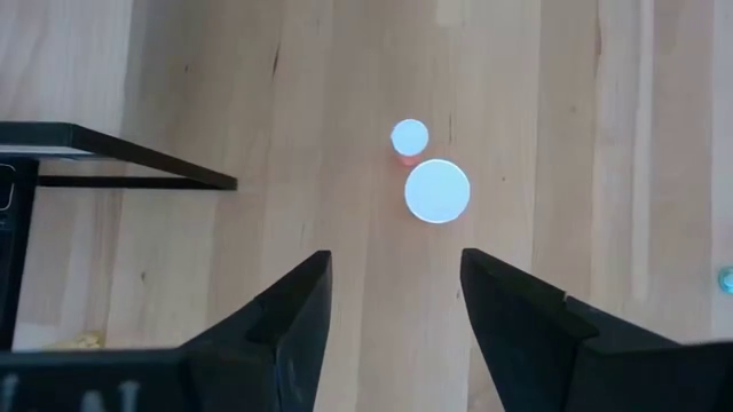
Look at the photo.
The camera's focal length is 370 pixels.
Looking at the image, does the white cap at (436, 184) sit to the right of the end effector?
Yes.
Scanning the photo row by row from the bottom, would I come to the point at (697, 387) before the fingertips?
Yes.
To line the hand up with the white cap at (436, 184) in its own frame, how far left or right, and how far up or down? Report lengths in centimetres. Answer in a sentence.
The alignment correction needed for the white cap at (436, 184) in the gripper's own frame is 4.0 centimetres right and 2.5 centimetres down.
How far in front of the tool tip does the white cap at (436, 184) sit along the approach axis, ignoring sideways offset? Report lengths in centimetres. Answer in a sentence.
The gripper's remaining advance to be level with the white cap at (436, 184) is 15.7 centimetres.
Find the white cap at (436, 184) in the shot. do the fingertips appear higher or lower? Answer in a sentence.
The fingertips are lower in the shot.
